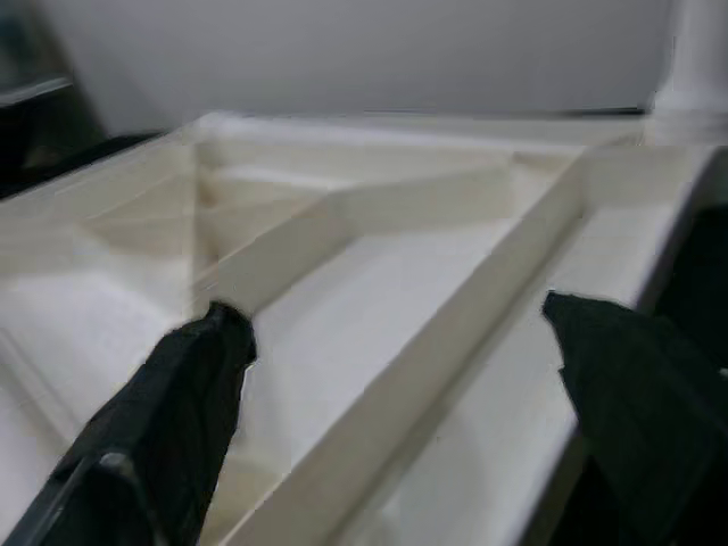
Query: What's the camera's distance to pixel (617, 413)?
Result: 78 millimeters
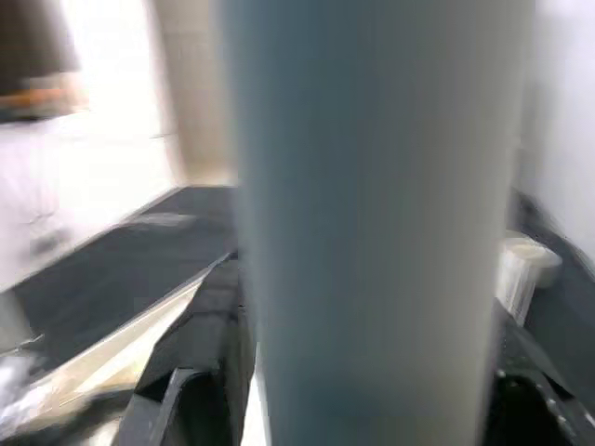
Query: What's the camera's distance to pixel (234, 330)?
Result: 69 millimeters
